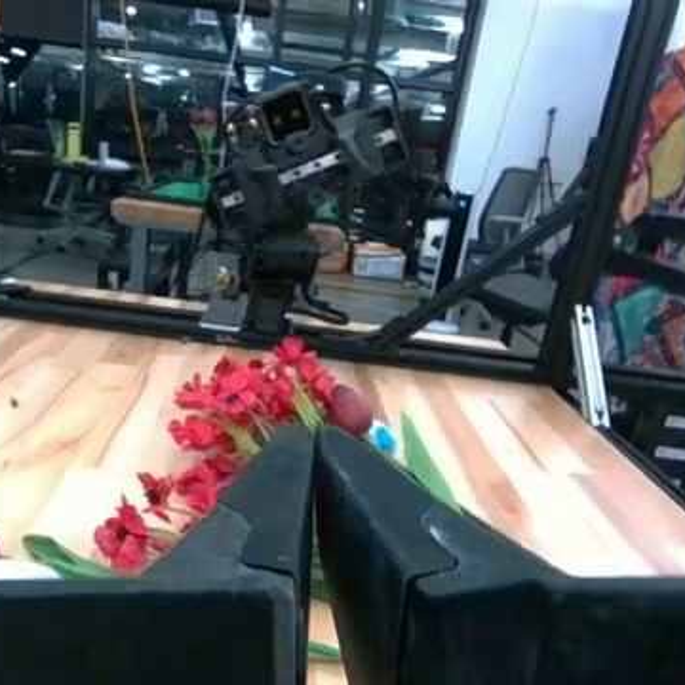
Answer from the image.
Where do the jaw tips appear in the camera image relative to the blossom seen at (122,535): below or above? above
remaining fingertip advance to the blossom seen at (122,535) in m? 0.197 m
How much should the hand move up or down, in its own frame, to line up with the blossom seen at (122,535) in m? down 0.165 m
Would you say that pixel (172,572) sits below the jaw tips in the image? yes
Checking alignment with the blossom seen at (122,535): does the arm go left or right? left
